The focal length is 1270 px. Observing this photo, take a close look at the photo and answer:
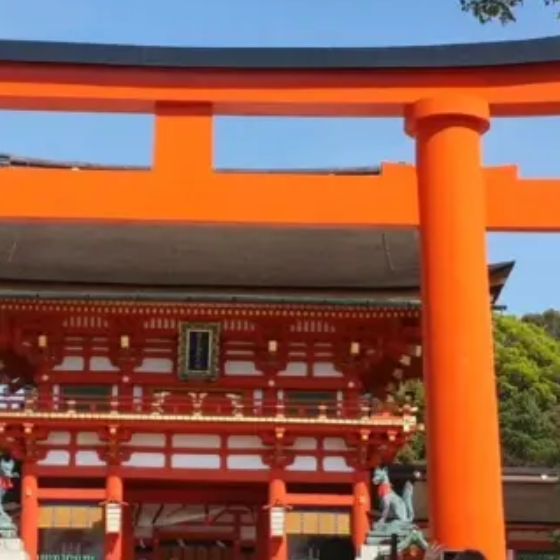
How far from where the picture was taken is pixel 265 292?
2442 centimetres

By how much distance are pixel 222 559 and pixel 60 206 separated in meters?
18.3

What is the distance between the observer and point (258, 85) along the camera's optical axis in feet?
45.1

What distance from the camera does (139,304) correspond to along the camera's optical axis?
23.9 m

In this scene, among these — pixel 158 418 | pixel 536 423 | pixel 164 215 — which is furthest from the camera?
pixel 536 423

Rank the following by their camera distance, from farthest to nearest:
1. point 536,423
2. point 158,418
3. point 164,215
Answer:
1. point 536,423
2. point 158,418
3. point 164,215

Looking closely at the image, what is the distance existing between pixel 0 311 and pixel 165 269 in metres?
3.55

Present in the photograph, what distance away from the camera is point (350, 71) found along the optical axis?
13.8 meters

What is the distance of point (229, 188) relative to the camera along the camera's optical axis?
1338cm

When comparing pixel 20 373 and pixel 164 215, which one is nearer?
pixel 164 215

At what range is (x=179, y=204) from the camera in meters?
13.3

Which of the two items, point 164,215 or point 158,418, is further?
point 158,418

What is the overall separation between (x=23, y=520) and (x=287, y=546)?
5.14m

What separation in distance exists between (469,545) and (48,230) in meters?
17.1

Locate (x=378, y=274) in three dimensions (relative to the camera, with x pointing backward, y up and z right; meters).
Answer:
(-25.51, 0.10, 1.95)

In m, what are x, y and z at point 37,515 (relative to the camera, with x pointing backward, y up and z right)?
(-24.24, -4.56, -4.69)

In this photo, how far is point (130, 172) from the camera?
13.4 m

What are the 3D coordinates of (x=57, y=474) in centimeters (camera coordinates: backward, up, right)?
(-2437, -378, -433)

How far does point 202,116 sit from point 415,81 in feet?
7.54

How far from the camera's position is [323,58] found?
1375 centimetres

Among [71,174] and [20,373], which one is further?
[20,373]

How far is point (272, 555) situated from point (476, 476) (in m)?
12.0

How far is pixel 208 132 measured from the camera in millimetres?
13769
